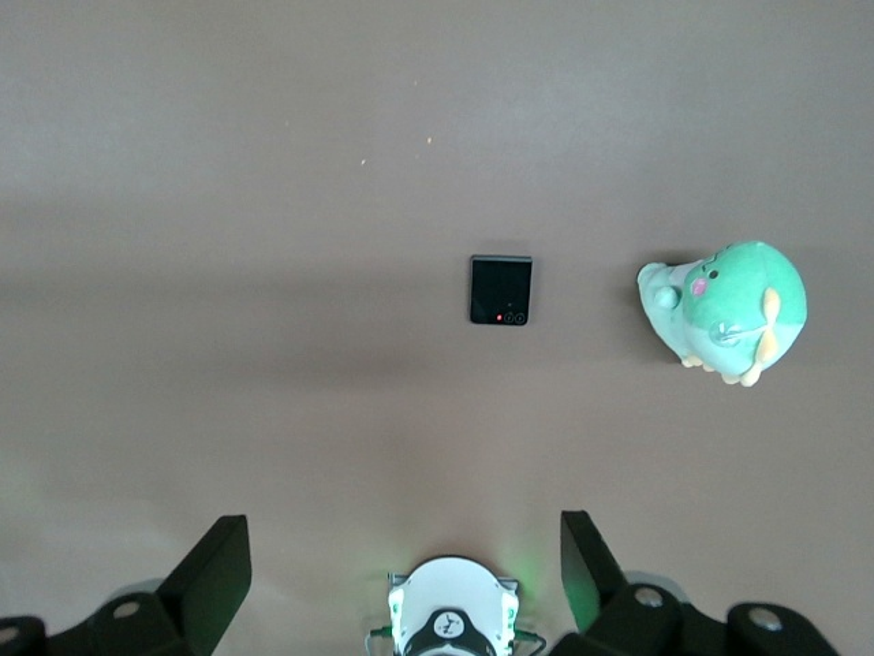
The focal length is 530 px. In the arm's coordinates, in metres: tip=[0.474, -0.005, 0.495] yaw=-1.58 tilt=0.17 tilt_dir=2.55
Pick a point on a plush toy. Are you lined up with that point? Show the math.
Plush toy: at (729, 310)
Spot straight below the gripper: (464, 276)
Gap right in the image ≈ 0.241 m
Gap up in the image ≈ -0.004 m
Image right, in the arm's axes = (cos(yaw), sin(yaw)) = (cos(-1.58), sin(-1.58)) = (-0.009, -1.000)
Image up, in the arm's axes = (-sin(yaw), cos(yaw)) = (1.000, -0.009)
Move = gap right × image right + gap up × image up = 0.241 × (-0.009, -1.000) + (-0.004) × (1.000, -0.009) = (-0.006, -0.241) m
Goal = tip + move = (0.474, -0.005) + (-0.006, -0.241) = (0.468, -0.246) m
Distance to move = √((-0.006)² + (-0.241)²) = 0.241 m
Lined up (within 0.02 m)? 0.241 ≥ 0.02, so no
